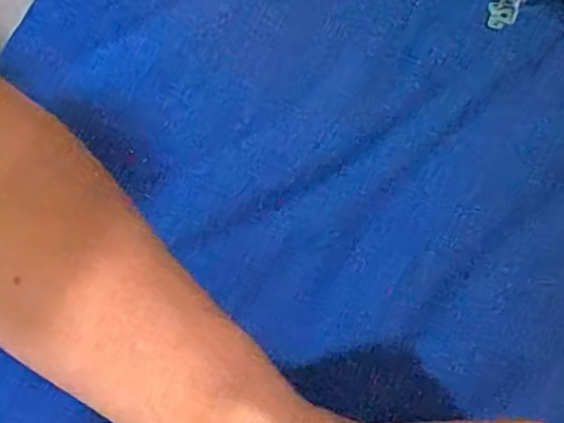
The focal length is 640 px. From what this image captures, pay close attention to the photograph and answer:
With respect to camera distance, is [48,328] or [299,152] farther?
[299,152]

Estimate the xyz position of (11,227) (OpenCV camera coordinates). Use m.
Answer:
(-0.112, 0.007, 0.272)

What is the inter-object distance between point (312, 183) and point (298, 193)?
0.077ft

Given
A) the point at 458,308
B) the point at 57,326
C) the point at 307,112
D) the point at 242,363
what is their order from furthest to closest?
the point at 307,112 > the point at 458,308 > the point at 57,326 > the point at 242,363

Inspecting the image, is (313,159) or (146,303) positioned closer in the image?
(146,303)

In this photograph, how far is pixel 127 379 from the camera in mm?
245

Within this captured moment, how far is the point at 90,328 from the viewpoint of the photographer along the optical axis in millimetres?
252

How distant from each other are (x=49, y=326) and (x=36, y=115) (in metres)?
0.10

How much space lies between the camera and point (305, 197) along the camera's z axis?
0.74m

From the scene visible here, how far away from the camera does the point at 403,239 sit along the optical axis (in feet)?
2.20

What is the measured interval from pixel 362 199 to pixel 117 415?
46.6cm

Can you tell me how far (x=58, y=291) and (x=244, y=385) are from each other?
8.8cm

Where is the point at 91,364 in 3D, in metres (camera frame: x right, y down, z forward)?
(-0.074, 0.060, 0.254)

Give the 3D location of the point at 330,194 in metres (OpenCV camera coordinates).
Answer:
(0.054, -0.019, 0.711)

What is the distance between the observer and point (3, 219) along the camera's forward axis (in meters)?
0.27

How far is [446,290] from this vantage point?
0.66 meters

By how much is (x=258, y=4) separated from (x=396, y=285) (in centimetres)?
33.5

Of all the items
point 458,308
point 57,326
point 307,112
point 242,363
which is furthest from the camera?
point 307,112

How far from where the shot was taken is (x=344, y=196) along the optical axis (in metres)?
0.70

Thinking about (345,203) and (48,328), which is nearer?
(48,328)

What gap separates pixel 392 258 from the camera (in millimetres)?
675

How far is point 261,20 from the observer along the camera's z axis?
2.292ft

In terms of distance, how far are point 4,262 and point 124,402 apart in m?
0.08
